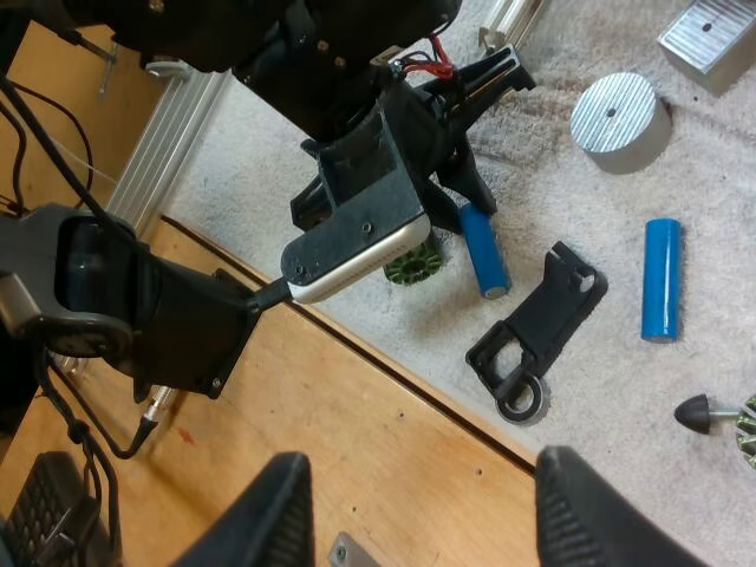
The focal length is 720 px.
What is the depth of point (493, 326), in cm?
42.6
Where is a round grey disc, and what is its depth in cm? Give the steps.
Position in the image: (620, 124)
Endpoints: (588, 89), (656, 156)
Apparent size = sqrt((656 - 588)**2 + (156 - 89)**2) = 95 px
Actual size ~ 5.6 cm
Depth = focal length * actual size / apparent size = 720 * 5.6 / 95 = 42.4 cm
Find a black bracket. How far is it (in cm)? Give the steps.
Position in the image: (545, 321)
Endpoints: (492, 395), (593, 270)
Apparent size = sqrt((593 - 492)**2 + (395 - 270)**2) = 161 px
Actual size ~ 9.2 cm
Depth = focal length * actual size / apparent size = 720 * 9.2 / 161 = 41.1 cm
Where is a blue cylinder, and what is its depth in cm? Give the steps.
Position in the image: (659, 327)
Endpoints: (659, 342), (664, 219)
Apparent size = sqrt((664 - 659)**2 + (342 - 219)**2) = 123 px
Actual size ~ 6.6 cm
Depth = focal length * actual size / apparent size = 720 * 6.6 / 123 = 38.6 cm
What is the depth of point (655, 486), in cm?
36.4
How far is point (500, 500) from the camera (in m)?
0.414
